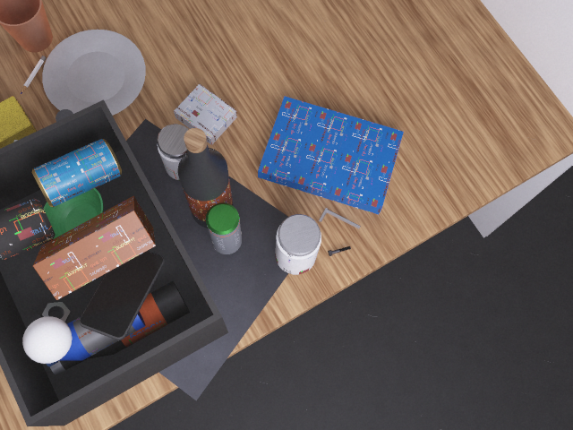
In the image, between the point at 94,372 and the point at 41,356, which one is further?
the point at 94,372

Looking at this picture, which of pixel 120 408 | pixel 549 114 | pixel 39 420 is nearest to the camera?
pixel 39 420

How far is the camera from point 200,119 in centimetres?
117.4

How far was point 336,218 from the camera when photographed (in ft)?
3.79

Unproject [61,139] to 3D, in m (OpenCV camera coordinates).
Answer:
(-0.367, -0.123, 1.042)

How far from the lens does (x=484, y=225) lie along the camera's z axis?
5.869 ft

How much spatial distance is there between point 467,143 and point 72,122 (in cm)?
70.8

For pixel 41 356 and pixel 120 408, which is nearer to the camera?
pixel 41 356

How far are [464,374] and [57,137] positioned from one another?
121.8 cm

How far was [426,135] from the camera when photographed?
3.974 feet

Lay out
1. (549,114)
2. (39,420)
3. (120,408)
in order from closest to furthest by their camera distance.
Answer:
1. (39,420)
2. (120,408)
3. (549,114)

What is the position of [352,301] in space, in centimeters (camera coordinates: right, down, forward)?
(18.2, 23.8, 176.5)

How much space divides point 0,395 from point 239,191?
1.715 ft

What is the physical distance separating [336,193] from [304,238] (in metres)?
0.17

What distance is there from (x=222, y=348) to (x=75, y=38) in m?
0.66

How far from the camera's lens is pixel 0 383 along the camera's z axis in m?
1.05

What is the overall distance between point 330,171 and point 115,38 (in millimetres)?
495

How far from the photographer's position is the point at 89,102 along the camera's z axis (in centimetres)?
120.5

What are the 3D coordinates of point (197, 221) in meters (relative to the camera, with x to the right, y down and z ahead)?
(-0.157, 0.012, 1.130)

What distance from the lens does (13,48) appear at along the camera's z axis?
1.24 meters

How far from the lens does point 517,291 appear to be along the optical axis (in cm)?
178.9

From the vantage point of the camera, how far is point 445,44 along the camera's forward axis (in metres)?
1.27
